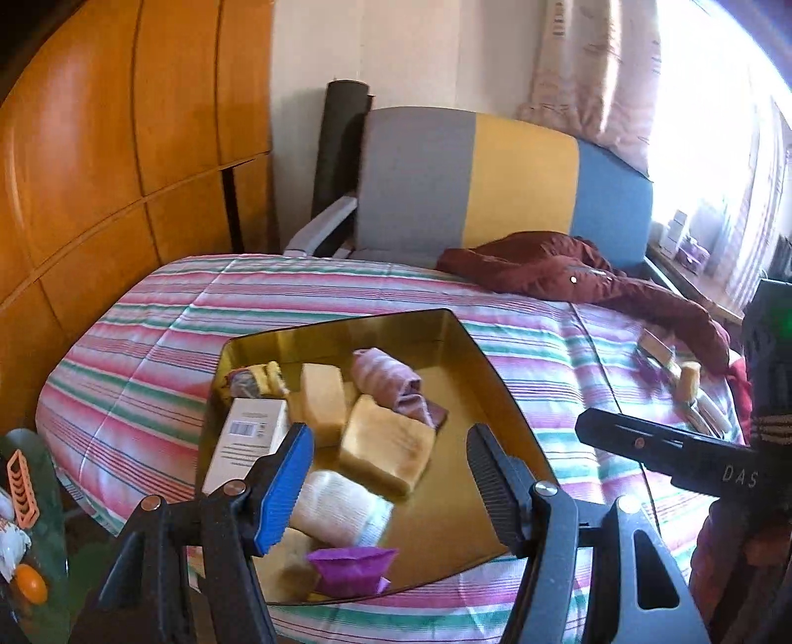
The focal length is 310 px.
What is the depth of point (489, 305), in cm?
45.7
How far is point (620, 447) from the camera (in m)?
0.103
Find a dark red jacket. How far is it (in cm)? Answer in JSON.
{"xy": [569, 278], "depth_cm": 45.6}
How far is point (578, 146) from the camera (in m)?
0.729
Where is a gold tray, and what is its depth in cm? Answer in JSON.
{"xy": [500, 397], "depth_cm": 27.6}
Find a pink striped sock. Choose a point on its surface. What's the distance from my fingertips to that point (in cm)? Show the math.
Where the fingertips would meet: pixel (388, 425), depth ≈ 13.1 cm
Pink striped sock: pixel (386, 379), depth ≈ 29.3 cm
Forward = object depth - fingertip depth = 29.3 - 13.1 = 16.2 cm
Right of the fingertips ≈ -0.2 cm
Down from the fingertips ≈ -0.3 cm
Distance = sqrt(forward^2 + right^2 + down^2) = sqrt(16.2^2 + (-0.2)^2 + (-0.3)^2) = 16.2 cm
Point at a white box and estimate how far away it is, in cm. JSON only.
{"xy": [248, 436], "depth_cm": 21.5}
